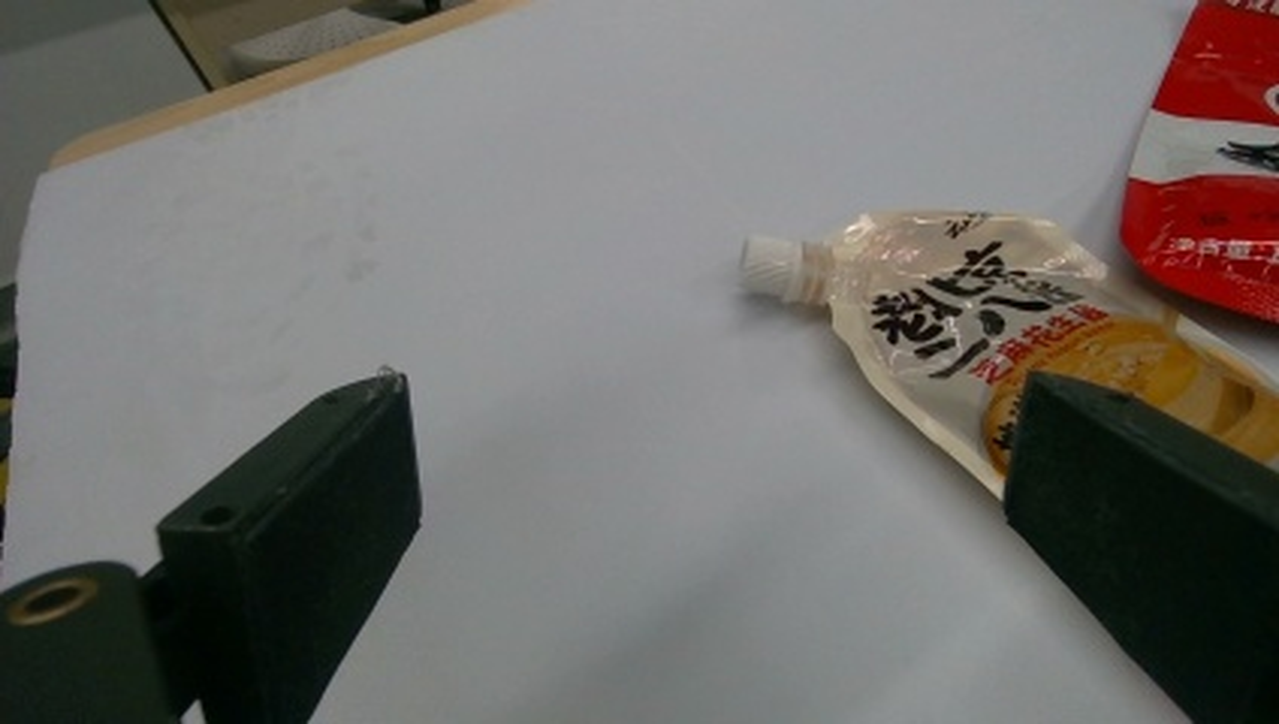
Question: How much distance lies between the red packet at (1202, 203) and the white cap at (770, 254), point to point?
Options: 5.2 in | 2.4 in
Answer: 5.2 in

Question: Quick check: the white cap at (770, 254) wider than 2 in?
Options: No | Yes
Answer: No

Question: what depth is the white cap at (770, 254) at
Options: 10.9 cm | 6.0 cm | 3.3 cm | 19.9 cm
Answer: 19.9 cm

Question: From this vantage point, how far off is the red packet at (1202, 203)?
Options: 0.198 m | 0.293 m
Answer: 0.198 m

